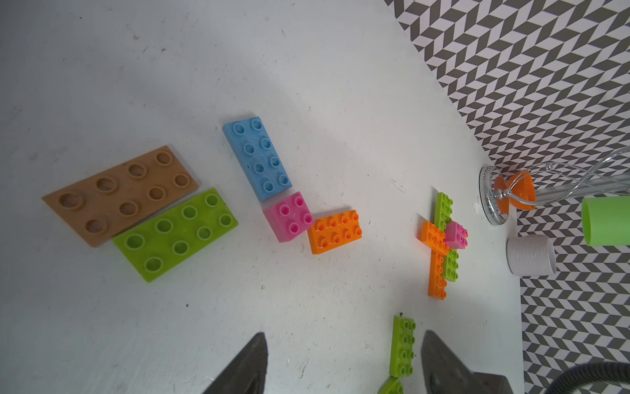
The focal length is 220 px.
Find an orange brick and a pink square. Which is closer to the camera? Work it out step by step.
Orange brick: at (336, 231), depth ≈ 23.8 cm
Pink square: at (288, 216), depth ≈ 19.7 cm
Depths: 19.7 < 23.8
Closer: pink square
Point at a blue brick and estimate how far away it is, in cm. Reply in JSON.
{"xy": [257, 158], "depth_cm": 19.6}
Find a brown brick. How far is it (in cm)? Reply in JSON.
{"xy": [119, 194], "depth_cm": 13.8}
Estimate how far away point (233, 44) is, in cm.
20.7
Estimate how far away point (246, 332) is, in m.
0.177
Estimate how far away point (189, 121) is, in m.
0.175
